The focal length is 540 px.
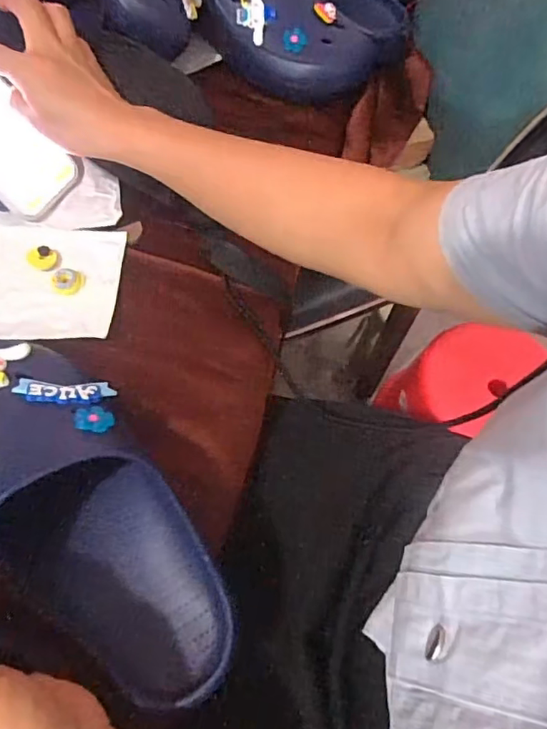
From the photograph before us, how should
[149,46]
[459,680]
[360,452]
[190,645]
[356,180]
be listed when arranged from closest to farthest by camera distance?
[459,680] < [190,645] < [356,180] < [360,452] < [149,46]

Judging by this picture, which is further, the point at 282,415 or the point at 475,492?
the point at 282,415

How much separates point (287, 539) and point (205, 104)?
1.541 ft

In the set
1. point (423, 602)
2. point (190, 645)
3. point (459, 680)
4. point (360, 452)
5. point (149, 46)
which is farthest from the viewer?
point (149, 46)

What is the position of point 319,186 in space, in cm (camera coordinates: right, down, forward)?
(3.5, -13.8, 41.0)

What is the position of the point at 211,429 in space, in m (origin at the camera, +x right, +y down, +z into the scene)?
(-0.049, 0.050, 0.425)

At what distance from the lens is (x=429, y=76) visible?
635 millimetres

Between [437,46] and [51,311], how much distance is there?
0.536 meters

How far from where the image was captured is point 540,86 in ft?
1.631

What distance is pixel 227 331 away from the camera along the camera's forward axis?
0.464 metres

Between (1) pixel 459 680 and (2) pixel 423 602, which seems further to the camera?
(2) pixel 423 602

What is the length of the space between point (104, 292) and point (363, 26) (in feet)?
1.455

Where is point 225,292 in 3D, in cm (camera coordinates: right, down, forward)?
(-4.4, -6.5, 48.0)

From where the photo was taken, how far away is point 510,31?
52.5cm

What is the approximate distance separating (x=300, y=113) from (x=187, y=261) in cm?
24.0

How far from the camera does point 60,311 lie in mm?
453

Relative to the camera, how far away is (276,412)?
1.582 feet

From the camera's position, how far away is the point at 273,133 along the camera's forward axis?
0.604 metres

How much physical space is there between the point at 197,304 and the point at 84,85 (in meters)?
0.195

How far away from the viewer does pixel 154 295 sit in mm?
474

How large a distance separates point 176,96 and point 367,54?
0.224 meters

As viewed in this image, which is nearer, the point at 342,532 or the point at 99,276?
the point at 342,532

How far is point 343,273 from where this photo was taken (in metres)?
0.435
